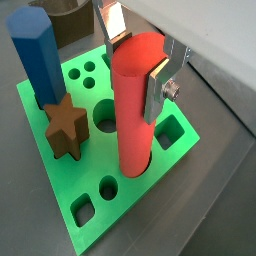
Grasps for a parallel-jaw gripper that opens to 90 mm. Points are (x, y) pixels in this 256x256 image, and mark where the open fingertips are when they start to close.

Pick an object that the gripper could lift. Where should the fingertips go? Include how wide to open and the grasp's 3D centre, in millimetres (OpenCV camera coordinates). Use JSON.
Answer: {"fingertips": [[42, 146], [94, 121]], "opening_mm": 75, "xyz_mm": [-78, 4, 221]}

